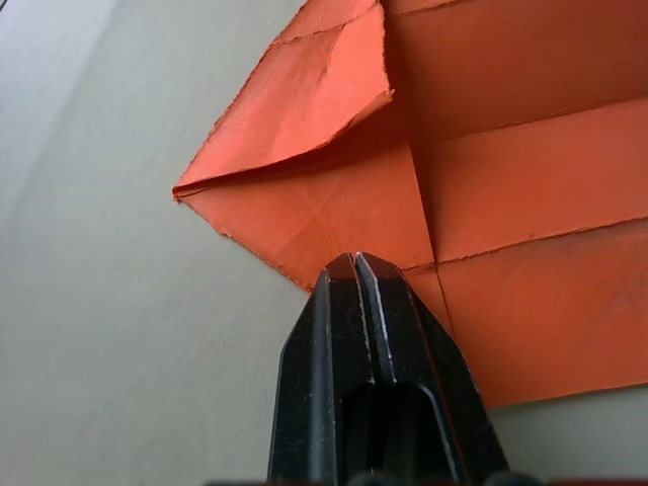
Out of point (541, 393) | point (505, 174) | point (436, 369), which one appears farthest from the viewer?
point (505, 174)

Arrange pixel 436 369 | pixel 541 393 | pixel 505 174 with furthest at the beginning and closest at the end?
pixel 505 174
pixel 541 393
pixel 436 369

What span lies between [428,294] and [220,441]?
6.0cm

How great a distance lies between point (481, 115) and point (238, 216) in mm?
74

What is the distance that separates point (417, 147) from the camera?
0.11 m

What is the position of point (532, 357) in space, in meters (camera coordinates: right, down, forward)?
(0.046, 0.025, 0.087)

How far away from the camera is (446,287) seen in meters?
0.10

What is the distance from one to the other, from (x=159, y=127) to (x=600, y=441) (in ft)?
0.47

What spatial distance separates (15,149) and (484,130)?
15.2 centimetres

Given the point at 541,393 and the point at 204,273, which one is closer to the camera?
the point at 541,393

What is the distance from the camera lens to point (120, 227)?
0.383 ft

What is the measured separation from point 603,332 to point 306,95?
3.76 inches

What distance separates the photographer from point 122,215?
0.12 meters

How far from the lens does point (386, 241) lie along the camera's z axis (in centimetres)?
10.1

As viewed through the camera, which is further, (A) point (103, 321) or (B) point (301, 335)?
(A) point (103, 321)

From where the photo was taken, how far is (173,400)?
97 mm

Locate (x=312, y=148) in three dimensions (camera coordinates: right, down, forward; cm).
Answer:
(-0.3, -2.5, 10.8)

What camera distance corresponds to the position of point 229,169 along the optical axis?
115mm

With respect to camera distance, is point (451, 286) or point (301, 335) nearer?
point (301, 335)

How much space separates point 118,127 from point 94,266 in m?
0.05

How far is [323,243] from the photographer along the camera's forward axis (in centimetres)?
10.4

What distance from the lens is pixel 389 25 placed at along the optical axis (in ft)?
0.38

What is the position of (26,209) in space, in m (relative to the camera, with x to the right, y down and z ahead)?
(-0.094, -0.010, 0.124)
